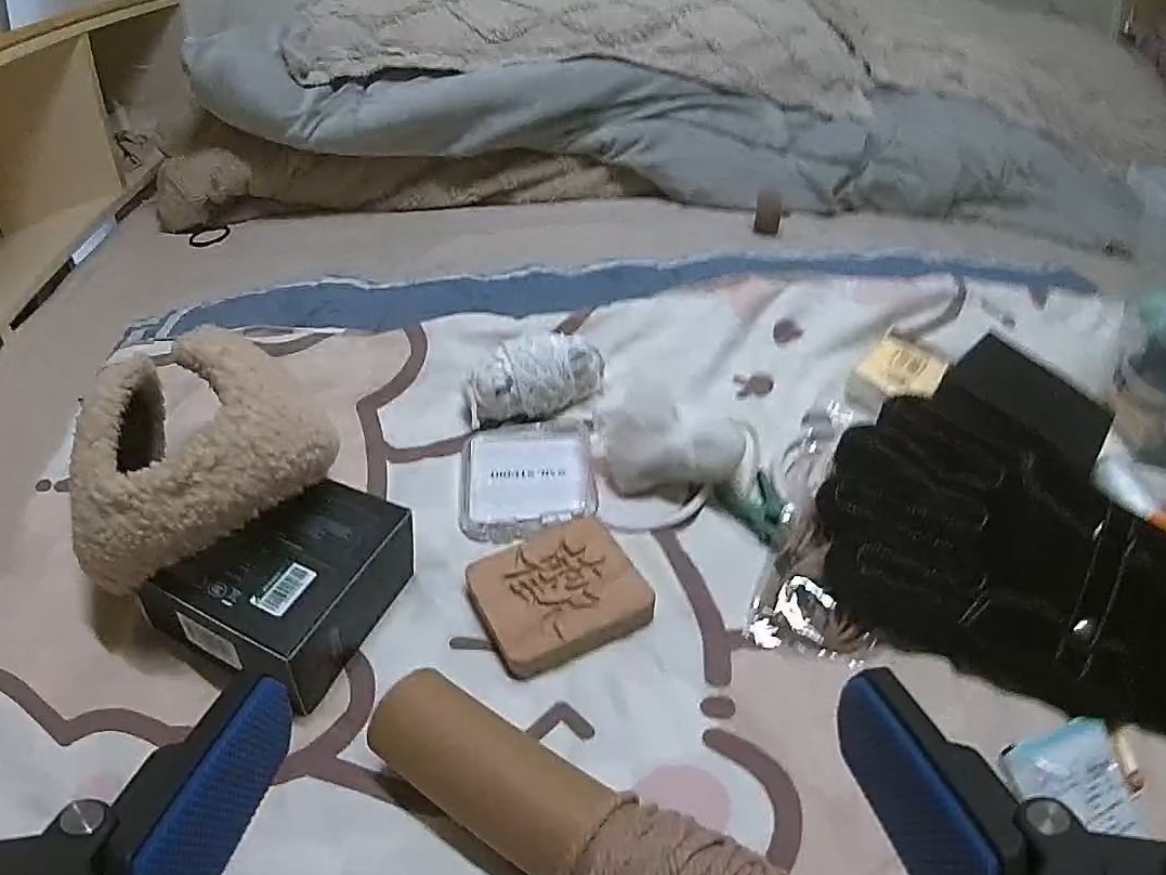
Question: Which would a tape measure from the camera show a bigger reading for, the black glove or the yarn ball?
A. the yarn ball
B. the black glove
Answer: A

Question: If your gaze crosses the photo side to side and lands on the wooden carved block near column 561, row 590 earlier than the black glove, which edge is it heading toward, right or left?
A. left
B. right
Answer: B

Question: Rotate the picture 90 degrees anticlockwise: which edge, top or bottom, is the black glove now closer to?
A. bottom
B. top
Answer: B

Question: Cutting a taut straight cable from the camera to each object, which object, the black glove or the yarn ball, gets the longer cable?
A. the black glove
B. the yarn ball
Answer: B

